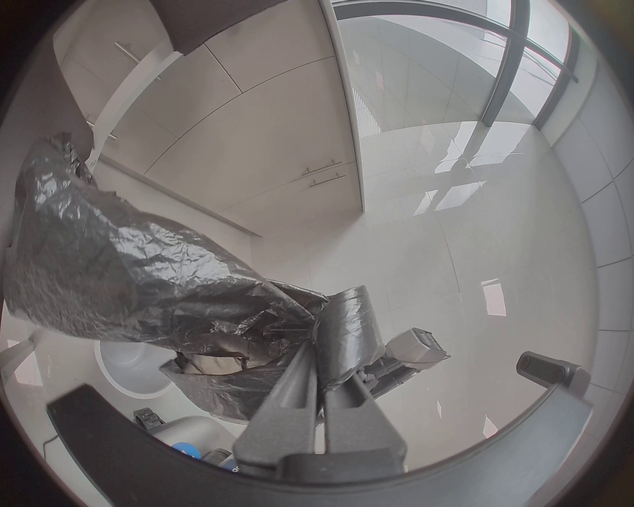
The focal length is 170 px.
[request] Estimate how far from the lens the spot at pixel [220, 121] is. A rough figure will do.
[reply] ~0.33m.
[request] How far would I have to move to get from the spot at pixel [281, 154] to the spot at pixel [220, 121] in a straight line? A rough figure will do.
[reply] ~0.21m.
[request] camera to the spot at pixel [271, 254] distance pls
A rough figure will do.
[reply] ~1.08m.
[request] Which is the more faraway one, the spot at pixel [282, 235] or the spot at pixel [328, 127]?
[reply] The spot at pixel [282, 235].
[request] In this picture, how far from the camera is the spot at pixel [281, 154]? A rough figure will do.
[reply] ~0.50m.
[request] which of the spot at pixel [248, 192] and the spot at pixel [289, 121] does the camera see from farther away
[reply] The spot at pixel [248, 192].
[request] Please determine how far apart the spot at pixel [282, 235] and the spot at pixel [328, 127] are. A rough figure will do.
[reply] ~0.75m.
